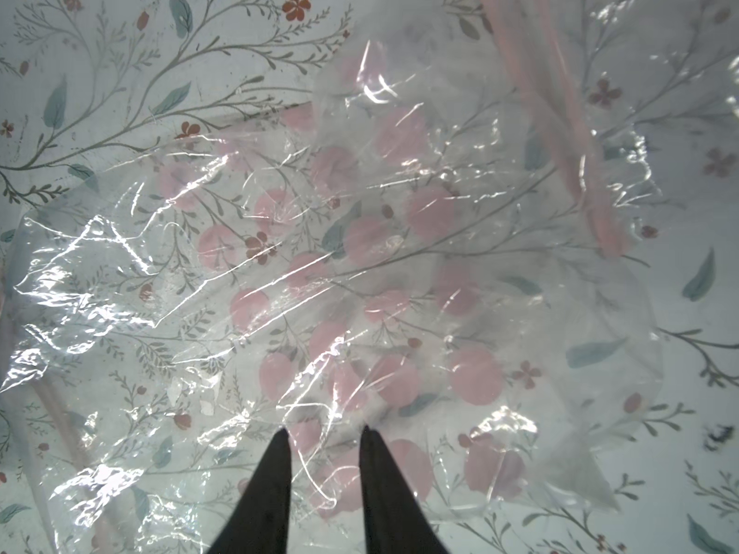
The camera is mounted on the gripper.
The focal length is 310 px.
find the forward offset of the zip-top bag located at (332, 268) from the fingertips along the tool axis
(Unit: cm) A rough figure will do.
10
